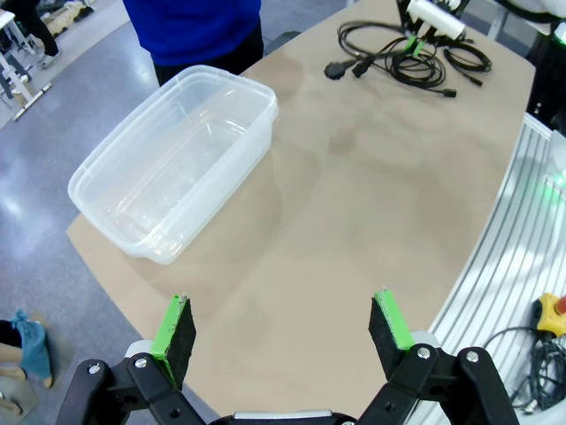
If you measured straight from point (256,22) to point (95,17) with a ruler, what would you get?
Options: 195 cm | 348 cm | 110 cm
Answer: 348 cm
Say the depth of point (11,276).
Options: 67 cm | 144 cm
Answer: 144 cm
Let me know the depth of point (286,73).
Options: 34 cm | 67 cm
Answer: 67 cm
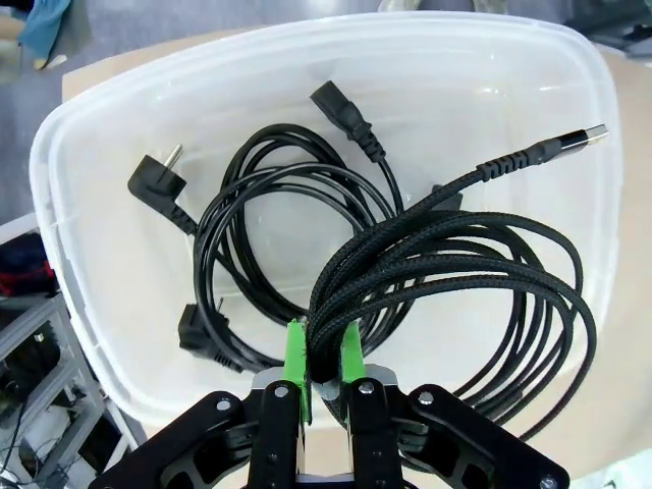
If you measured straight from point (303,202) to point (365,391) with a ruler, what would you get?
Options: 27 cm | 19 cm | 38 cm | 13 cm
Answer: 19 cm
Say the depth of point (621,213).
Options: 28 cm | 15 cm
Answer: 28 cm
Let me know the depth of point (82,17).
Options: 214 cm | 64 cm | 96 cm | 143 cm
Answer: 96 cm
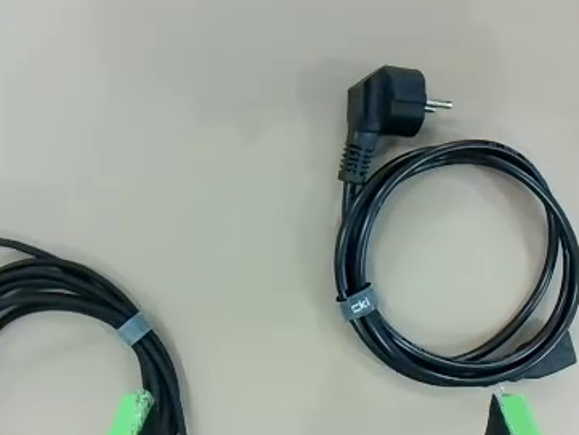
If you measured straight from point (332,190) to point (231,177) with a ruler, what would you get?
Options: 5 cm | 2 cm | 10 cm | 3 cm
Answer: 5 cm
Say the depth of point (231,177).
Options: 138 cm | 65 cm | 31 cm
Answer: 31 cm
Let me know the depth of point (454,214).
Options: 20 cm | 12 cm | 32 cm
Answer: 32 cm
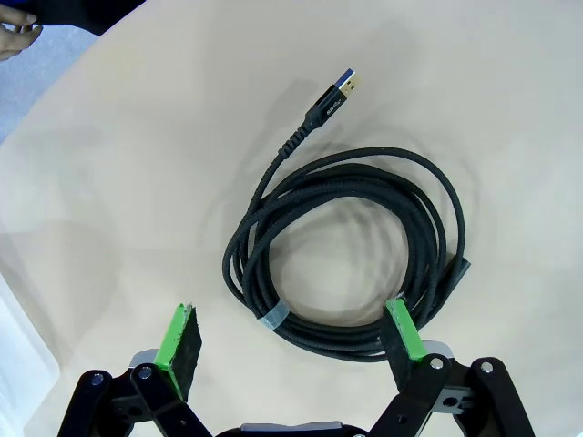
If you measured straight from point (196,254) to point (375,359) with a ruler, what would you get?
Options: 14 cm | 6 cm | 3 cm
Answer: 14 cm
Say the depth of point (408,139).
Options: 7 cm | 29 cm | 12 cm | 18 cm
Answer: 18 cm
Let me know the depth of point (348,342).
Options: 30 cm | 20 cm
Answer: 20 cm
